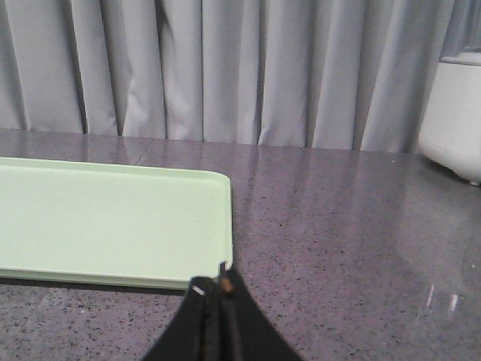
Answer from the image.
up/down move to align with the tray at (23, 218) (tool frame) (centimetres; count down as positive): 9.1
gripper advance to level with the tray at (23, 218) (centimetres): 26.2
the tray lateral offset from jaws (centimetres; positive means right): -18.1
